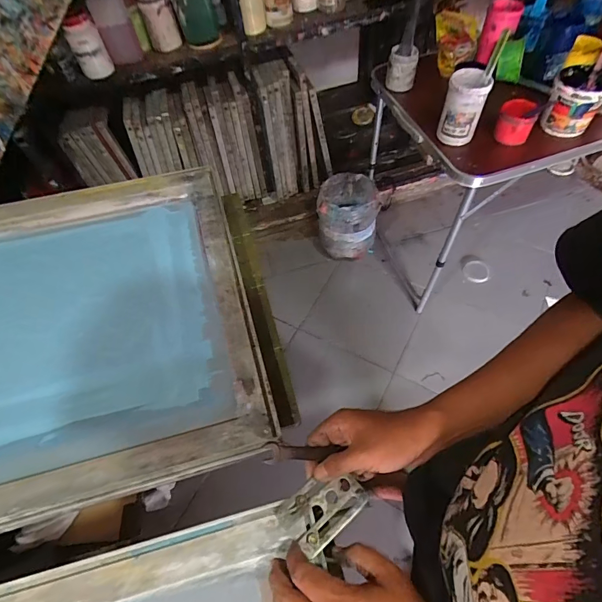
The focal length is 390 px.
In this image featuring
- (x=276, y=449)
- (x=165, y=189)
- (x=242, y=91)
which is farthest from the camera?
(x=242, y=91)

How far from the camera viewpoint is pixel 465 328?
4.889 ft

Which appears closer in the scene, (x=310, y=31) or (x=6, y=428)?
(x=6, y=428)

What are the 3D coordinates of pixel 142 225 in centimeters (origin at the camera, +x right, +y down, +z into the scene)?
(-25.6, -12.2, 61.5)

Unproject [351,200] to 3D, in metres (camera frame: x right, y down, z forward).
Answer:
(0.211, -0.422, 1.629)

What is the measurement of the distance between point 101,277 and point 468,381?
0.50m

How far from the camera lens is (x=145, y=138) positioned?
52.26 inches

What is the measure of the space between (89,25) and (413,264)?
4.637ft

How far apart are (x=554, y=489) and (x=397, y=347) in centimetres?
125.7

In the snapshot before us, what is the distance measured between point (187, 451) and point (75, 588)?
14.1 centimetres

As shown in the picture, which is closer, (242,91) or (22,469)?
(22,469)

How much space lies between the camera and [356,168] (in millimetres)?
2047

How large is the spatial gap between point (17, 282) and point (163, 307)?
21.9 centimetres

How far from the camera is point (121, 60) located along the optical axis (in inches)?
48.92

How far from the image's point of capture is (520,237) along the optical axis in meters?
1.69

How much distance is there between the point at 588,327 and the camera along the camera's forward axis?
14.17 inches

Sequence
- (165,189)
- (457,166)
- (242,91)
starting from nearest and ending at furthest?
(165,189) → (457,166) → (242,91)

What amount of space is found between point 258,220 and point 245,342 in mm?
1423

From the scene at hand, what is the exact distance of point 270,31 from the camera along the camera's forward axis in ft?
4.04

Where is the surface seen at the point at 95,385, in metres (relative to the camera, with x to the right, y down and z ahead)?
(-0.256, 0.105, 0.475)

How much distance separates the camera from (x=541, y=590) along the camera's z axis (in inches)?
9.29

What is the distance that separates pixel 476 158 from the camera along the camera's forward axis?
3.274ft

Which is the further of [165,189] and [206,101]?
[206,101]
